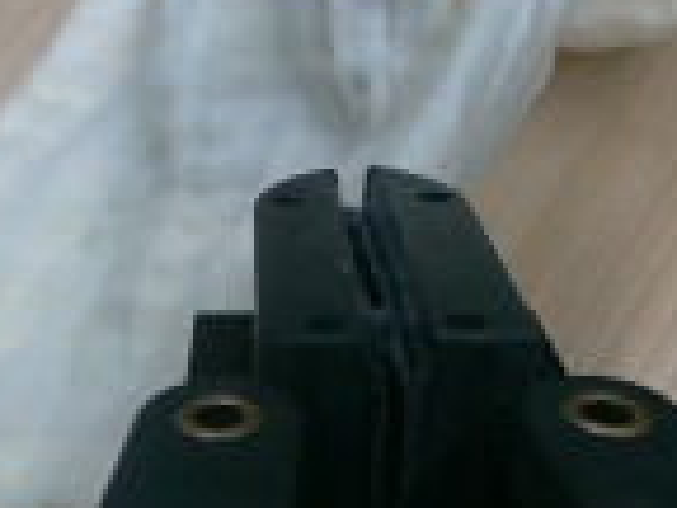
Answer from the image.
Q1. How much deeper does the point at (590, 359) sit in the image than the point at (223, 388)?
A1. 10.0cm.

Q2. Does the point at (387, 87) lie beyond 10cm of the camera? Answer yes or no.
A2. Yes.

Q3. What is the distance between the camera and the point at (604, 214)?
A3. 19.4cm.

